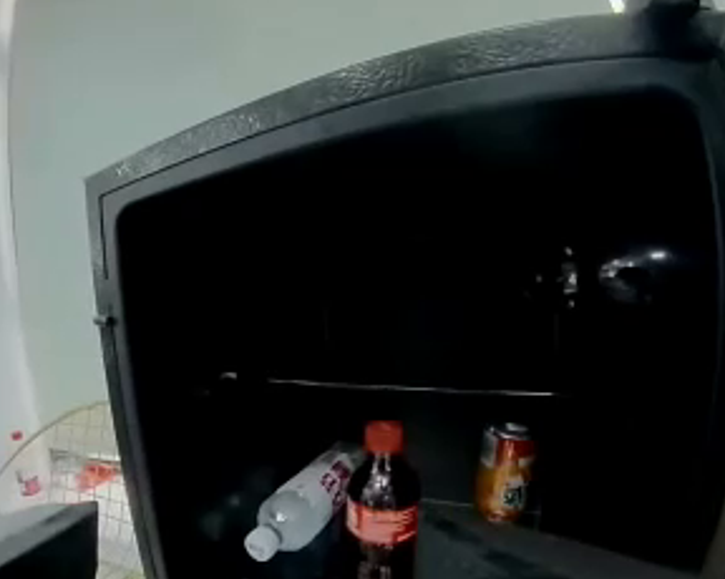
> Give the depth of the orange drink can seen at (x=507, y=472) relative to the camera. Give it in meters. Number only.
0.378
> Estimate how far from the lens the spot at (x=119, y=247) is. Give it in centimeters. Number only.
21.9
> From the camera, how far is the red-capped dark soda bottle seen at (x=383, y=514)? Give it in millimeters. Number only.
267
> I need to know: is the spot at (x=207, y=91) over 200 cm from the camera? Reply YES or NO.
NO
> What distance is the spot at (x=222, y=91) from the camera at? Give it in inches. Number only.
30.0
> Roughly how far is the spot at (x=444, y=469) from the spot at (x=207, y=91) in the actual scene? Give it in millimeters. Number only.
860
